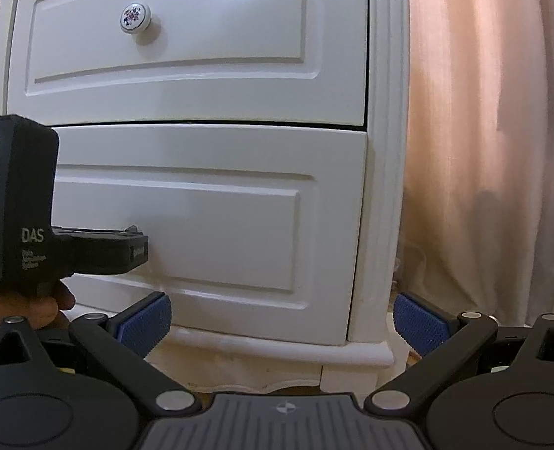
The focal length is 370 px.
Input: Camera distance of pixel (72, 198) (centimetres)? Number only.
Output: 32.0
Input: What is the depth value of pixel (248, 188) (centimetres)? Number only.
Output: 29.2
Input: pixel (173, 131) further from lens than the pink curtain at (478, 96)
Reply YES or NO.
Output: NO.
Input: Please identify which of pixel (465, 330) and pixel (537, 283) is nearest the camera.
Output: pixel (465, 330)
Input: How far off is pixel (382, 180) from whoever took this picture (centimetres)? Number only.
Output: 28.1
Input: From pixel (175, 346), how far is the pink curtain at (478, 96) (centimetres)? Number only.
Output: 76.0
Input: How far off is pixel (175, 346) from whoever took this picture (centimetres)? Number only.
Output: 34.4
